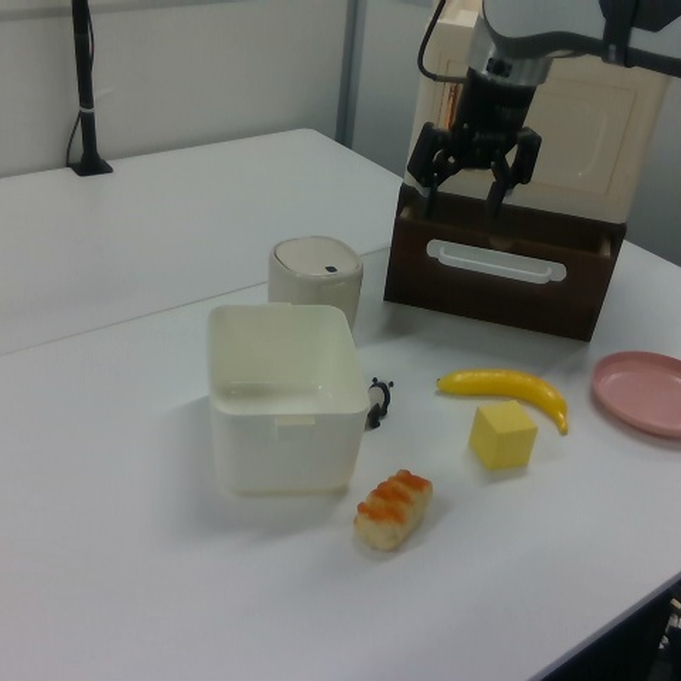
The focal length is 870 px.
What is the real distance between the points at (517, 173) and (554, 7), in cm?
30.9
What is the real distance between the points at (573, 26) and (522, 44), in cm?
5.2
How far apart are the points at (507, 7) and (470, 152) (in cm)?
22.2
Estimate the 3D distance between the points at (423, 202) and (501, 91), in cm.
14.9
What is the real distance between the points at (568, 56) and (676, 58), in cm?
13.8
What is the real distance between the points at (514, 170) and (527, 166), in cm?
2.2
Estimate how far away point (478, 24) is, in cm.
87.5
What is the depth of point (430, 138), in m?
0.922
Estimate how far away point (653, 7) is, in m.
0.651
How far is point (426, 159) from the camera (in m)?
0.931
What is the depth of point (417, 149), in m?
0.943
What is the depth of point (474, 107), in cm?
90.6
